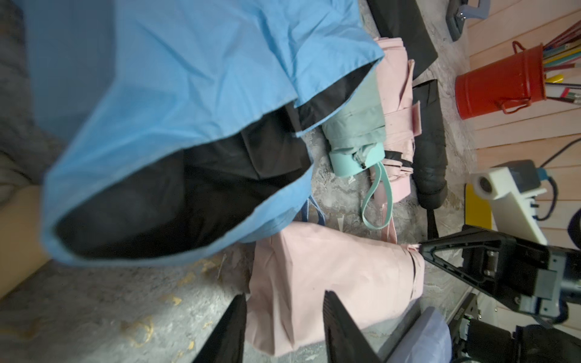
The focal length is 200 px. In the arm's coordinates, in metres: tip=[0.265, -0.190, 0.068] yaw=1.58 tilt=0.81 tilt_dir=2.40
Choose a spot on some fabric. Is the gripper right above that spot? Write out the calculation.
Fabric: pixel (311, 259)
Going straight down, the gripper lands at: (238, 270)
Gap right in the image ≈ 0.029 m
Gap up in the image ≈ 0.011 m
Image right, in the arm's axes = (cos(yaw), sin(yaw)) = (cos(1.58), sin(1.58)) = (-0.009, 1.000)
Image up, in the arm's axes = (-sin(yaw), cos(yaw)) = (-1.000, -0.009)
Move = gap right * image right + gap up * image up = 0.029 * (-0.009, 1.000) + 0.011 * (-1.000, -0.009) = (-0.011, 0.029) m
New position = tip + move = (0.265, -0.190) + (-0.011, 0.029) = (0.254, -0.161) m
Length of the move = sqrt((-0.011)^2 + 0.029^2) = 0.031 m
Lined up (within 0.02 m)? 0.031 >= 0.02, so no
